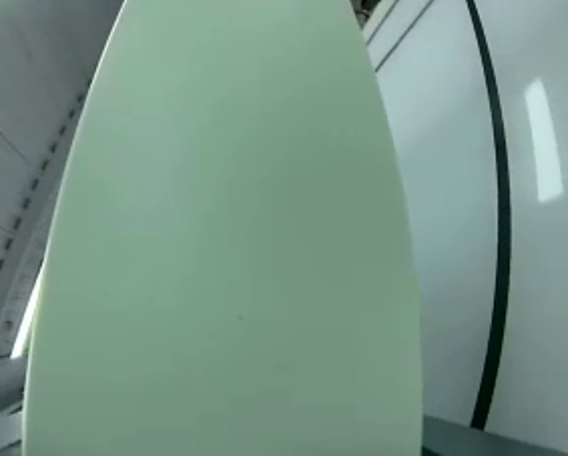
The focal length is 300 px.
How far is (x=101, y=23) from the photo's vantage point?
276.0cm

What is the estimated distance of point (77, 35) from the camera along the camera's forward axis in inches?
95.58

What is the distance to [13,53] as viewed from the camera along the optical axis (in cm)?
164.8

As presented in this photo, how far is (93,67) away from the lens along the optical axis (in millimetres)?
2975

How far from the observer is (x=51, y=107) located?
243.1cm

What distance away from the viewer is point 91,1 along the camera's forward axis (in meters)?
2.41

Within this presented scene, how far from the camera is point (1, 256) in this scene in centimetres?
218.3
